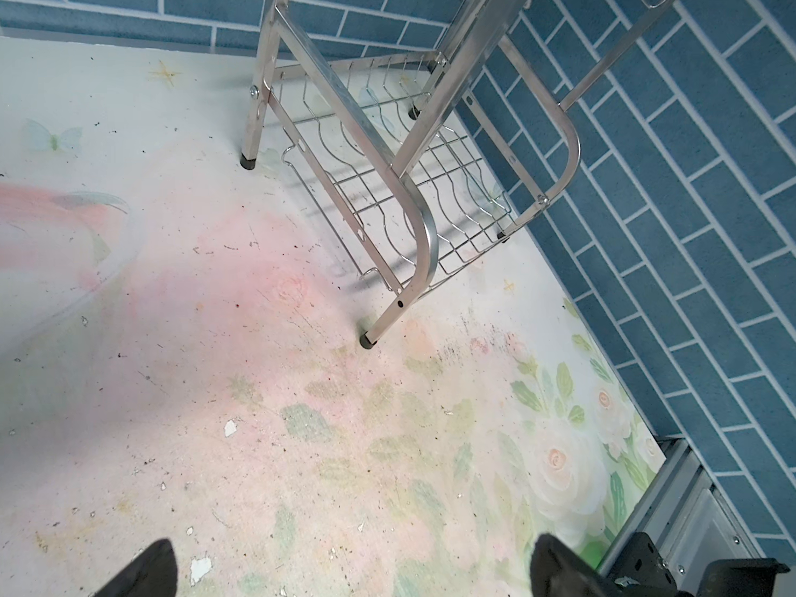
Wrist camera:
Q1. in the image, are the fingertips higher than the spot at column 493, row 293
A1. no

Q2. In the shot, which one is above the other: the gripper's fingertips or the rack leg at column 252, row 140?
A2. the rack leg at column 252, row 140

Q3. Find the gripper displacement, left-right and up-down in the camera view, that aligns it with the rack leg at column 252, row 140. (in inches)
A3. 4.0 inches to the left, then 3.5 inches up

